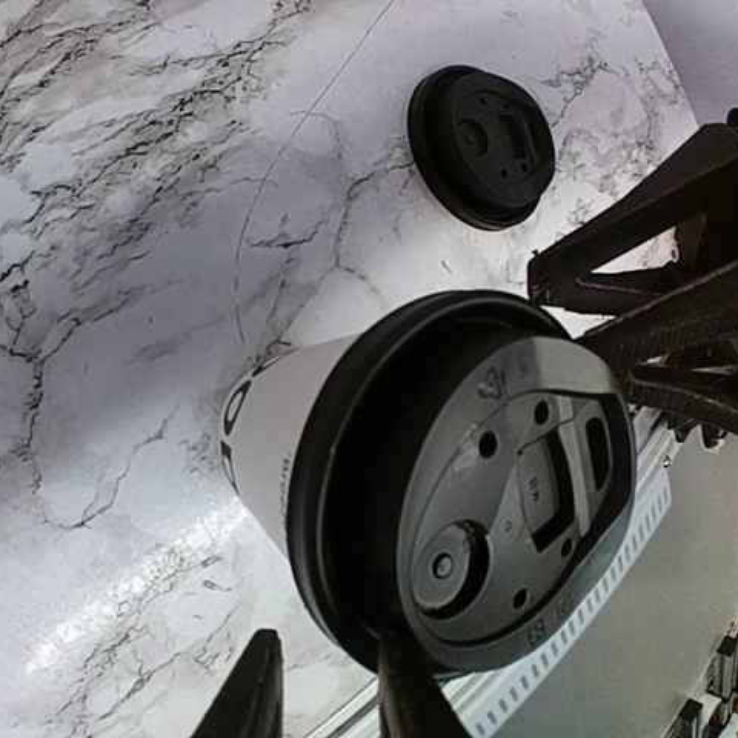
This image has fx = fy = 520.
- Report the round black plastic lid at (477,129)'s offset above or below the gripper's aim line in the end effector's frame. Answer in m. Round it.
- It's 0.10 metres up.
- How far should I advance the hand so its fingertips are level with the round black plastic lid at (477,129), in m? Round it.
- Around 0.19 metres to go.
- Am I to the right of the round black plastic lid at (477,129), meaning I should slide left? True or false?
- False
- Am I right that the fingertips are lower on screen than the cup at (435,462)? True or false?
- True.
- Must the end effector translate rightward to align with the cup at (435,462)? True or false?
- True
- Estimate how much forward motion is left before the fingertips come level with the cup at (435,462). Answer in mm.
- Approx. 8 millimetres.
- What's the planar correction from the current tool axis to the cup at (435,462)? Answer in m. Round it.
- Move 0.02 metres right and 0.04 metres up.
